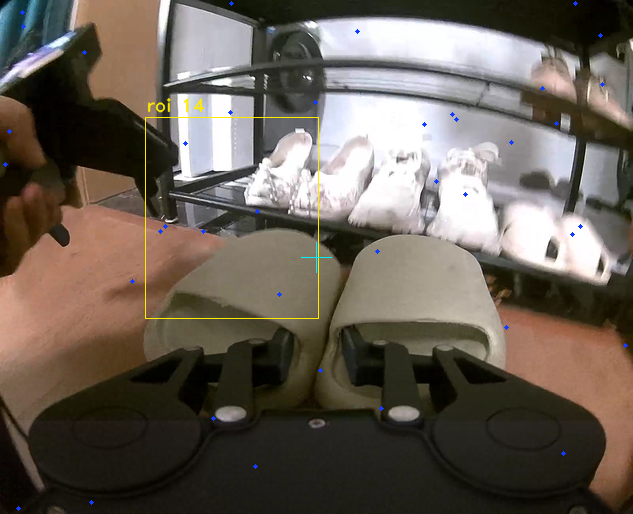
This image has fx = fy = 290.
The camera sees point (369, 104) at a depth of 61.2 inches.
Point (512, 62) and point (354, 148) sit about 57.8 inches from each other.
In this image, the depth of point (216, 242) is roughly 17.3 inches.
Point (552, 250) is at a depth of 10.3 inches.
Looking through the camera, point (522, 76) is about 42.9 inches away.
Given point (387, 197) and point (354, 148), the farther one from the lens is point (354, 148).
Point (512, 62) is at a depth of 42.6 inches.
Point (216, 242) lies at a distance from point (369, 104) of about 58.6 inches.
